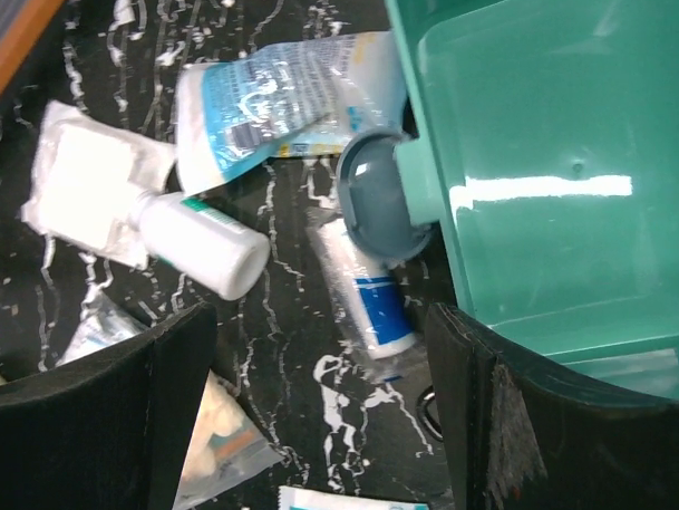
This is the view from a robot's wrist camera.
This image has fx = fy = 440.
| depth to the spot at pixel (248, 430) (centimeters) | 29 |
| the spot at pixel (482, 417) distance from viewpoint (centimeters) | 9 |
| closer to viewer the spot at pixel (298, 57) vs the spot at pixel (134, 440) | spot at pixel (134, 440) |
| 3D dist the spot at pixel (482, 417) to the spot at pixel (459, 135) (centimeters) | 18 |
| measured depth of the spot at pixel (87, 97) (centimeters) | 32 |
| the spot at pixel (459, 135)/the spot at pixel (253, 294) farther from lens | spot at pixel (253, 294) |
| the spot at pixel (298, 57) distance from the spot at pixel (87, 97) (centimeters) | 17 |
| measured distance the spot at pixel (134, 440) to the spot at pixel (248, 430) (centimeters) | 22 |
